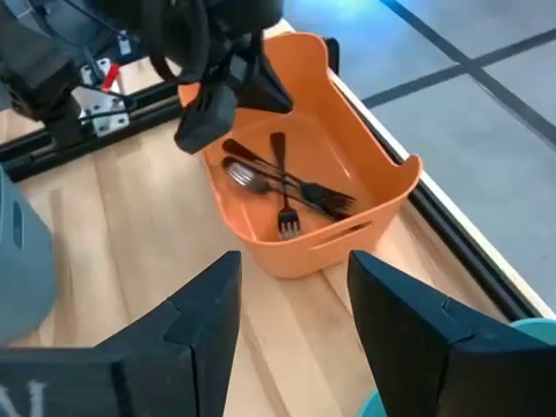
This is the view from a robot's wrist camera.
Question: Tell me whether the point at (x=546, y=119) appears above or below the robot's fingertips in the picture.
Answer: The point at (x=546, y=119) appears above the robot's fingertips in the picture.

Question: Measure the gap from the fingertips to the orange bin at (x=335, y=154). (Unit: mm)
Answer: I'd put it at 401 millimetres.

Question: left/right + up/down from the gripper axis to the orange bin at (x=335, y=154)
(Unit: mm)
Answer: The gripper should go 78 millimetres right and 56 millimetres down.

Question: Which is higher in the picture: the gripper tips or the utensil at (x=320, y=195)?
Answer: In the picture, the utensil at (x=320, y=195) appears higher than the gripper tips.

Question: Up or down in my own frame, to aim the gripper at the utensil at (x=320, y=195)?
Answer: For pointing at the utensil at (x=320, y=195), the required vertical shift in gripper coordinates is down.

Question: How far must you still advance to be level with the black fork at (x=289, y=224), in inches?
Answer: Approximately 12.1 inches.

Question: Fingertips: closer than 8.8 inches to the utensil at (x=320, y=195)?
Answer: nope

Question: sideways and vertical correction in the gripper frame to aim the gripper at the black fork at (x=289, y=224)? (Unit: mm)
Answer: The alignment correction needed for the black fork at (x=289, y=224) in the gripper's frame is 14 millimetres right and 119 millimetres down.

